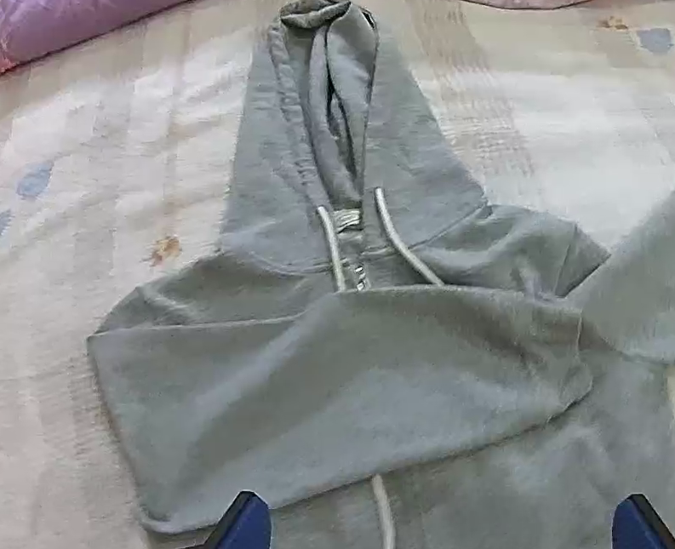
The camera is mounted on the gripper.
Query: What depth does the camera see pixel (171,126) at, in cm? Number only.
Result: 60.7
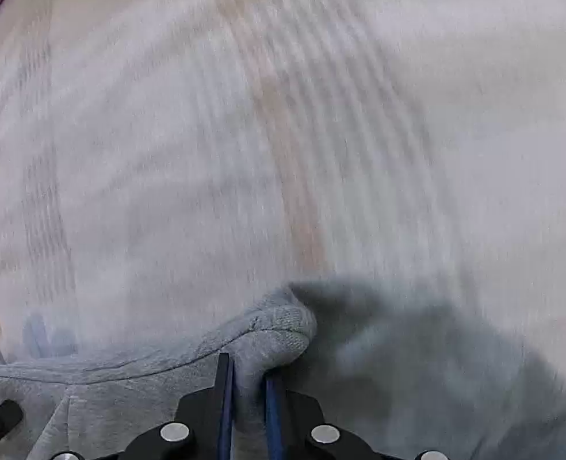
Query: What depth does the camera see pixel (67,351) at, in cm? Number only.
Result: 19.4
